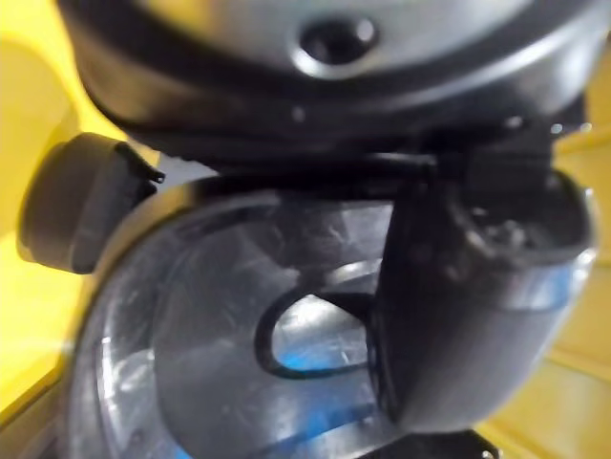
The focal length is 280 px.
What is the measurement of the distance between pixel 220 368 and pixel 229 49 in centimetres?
8.0

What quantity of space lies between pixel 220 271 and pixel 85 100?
1.126ft

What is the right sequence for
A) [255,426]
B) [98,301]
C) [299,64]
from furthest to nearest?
[255,426]
[98,301]
[299,64]

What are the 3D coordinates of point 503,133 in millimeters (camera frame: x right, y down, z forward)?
(30, -19, 47)

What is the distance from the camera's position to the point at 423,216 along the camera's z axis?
0.163ft

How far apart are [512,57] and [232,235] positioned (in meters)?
0.065

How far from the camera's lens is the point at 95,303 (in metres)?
0.065

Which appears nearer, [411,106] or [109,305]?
[411,106]

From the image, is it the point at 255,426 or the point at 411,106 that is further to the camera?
the point at 255,426

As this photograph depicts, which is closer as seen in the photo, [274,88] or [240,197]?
[274,88]

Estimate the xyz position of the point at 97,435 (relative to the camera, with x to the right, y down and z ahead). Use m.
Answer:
(-0.054, 0.045, 0.070)

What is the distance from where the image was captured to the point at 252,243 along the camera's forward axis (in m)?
0.079

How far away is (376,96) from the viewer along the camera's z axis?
0.043m

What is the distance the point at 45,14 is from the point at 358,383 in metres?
0.323

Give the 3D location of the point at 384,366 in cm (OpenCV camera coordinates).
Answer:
(1.4, 2.5, 6.3)

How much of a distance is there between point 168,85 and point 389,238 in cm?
4.7

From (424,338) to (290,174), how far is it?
0.145 feet

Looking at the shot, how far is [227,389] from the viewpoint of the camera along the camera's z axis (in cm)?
8.8

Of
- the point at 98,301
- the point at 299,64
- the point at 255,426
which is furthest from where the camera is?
the point at 255,426

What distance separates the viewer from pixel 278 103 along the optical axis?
0.146ft

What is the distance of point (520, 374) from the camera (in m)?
0.051

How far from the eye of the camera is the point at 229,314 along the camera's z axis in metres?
0.083

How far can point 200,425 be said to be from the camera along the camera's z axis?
0.086 meters
